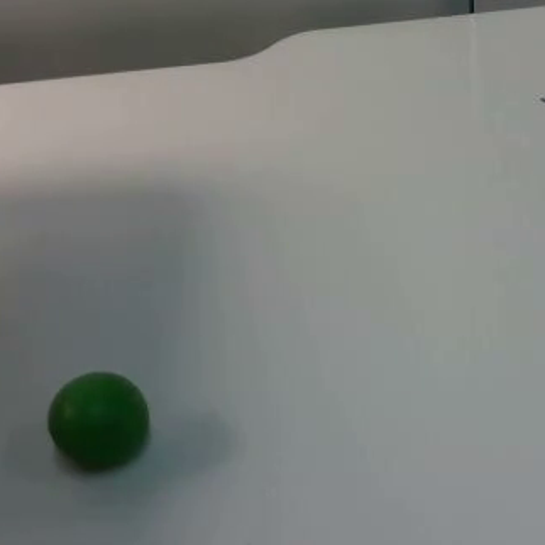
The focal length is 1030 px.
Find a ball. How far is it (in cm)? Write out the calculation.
Location: (100, 420)
Endpoints: (48, 422), (149, 422)
Span in the image = 149 - 48 = 101 px
True span: about 4.3 cm
Depth = focal length * true span / span in the image = 1030 * 4.3 / 101 = 43.9 cm
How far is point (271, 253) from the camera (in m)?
0.579
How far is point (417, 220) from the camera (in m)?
0.590
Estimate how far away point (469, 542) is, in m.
0.443
